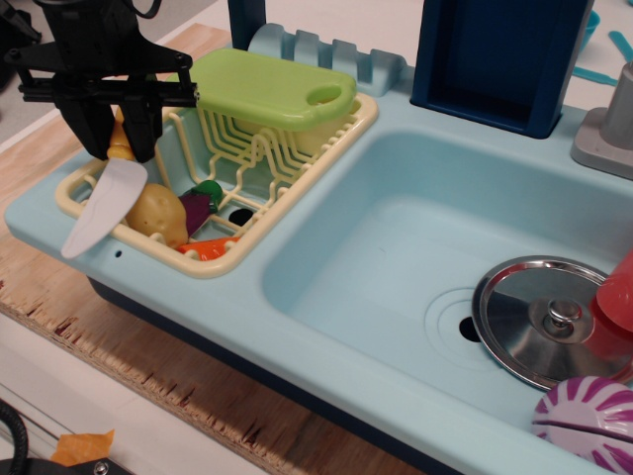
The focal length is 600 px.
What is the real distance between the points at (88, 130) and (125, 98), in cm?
3.5
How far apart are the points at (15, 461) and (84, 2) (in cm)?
21.3
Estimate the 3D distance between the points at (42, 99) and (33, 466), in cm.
20.2
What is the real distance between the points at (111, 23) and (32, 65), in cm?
5.3
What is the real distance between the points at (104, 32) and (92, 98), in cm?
5.1
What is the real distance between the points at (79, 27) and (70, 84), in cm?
4.5
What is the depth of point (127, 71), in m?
0.32
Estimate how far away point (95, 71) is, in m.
0.32
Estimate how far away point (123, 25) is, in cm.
32.5
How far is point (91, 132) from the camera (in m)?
0.35
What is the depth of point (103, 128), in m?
0.37
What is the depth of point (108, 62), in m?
0.32
